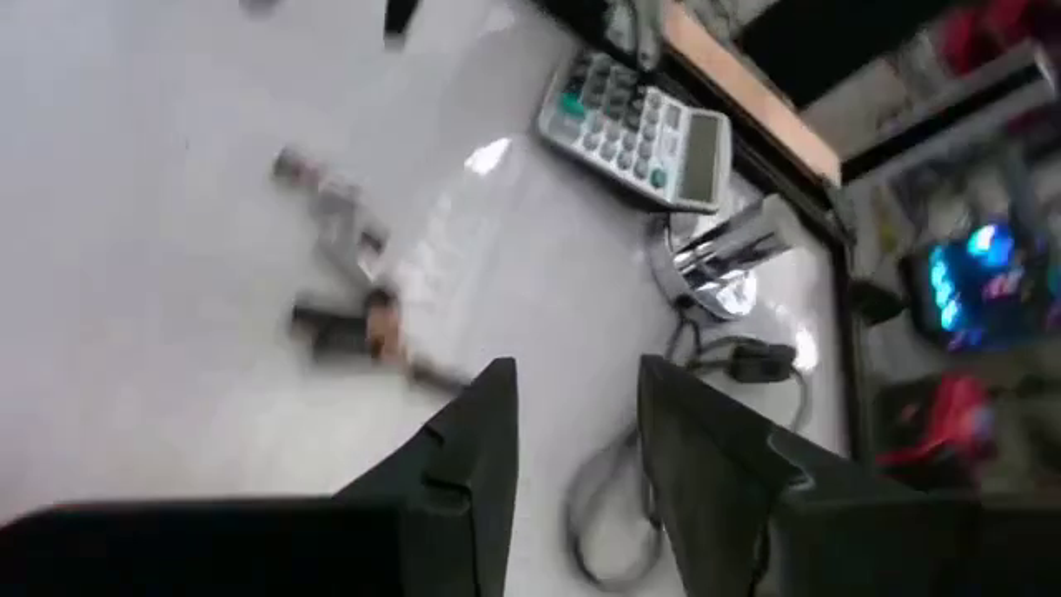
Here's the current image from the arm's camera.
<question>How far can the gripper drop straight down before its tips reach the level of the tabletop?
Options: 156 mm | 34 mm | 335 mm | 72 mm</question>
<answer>156 mm</answer>
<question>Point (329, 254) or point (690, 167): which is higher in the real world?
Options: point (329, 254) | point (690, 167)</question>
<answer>point (690, 167)</answer>
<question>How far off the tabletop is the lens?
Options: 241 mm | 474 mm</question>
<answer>241 mm</answer>
